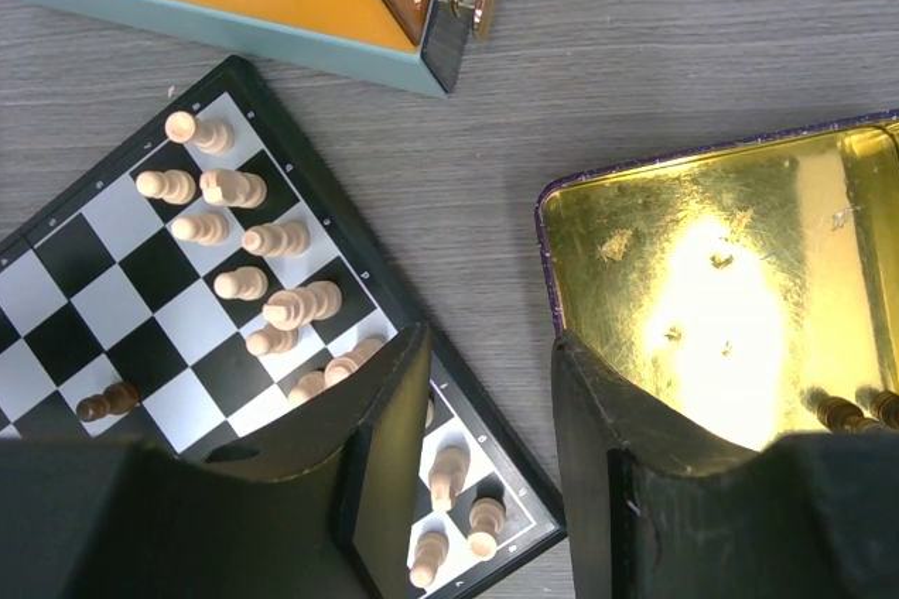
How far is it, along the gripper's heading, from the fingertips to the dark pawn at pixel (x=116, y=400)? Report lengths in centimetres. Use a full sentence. Counting only the direction the gripper points, the dark pawn at pixel (x=116, y=400) is ahead of the jaw tips by 5.7 centimetres.
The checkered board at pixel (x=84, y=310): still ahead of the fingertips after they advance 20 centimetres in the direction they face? no
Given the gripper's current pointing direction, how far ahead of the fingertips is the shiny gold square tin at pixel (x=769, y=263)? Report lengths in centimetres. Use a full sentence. The axial distance from the jaws to the shiny gold square tin at pixel (x=769, y=263) is 10.4 centimetres.
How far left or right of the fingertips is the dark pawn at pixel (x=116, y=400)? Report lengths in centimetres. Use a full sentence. The side offset from the fingertips to the dark pawn at pixel (x=116, y=400) works out to 18.0 centimetres to the left.
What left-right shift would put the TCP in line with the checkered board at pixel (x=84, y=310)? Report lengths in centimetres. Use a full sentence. Laterally, the checkered board at pixel (x=84, y=310) lies away from the gripper tips by 20.3 centimetres to the left.
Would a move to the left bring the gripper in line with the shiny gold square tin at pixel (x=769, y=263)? no
